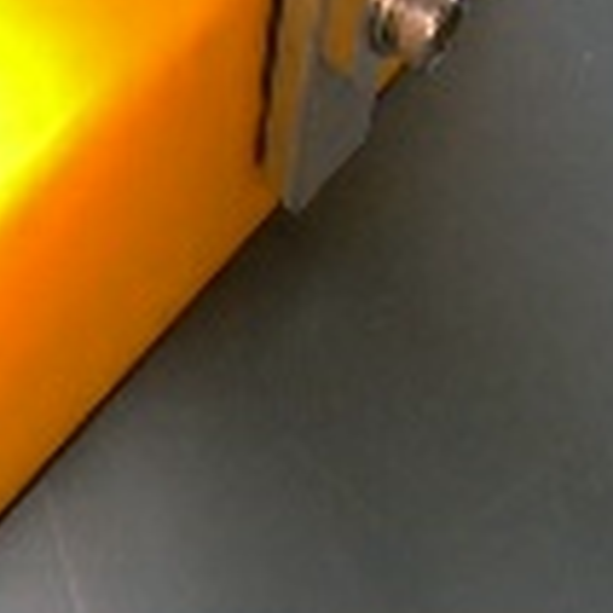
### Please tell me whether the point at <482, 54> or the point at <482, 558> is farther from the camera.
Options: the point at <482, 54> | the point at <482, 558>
the point at <482, 54>

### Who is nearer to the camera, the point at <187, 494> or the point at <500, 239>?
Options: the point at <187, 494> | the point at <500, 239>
the point at <187, 494>

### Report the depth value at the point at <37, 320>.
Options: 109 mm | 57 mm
109 mm

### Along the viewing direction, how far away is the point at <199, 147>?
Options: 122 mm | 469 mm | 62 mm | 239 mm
122 mm

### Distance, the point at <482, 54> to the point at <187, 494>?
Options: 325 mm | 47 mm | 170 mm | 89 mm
89 mm

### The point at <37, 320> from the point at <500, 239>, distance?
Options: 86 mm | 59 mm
86 mm

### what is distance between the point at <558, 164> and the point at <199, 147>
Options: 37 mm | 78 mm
78 mm

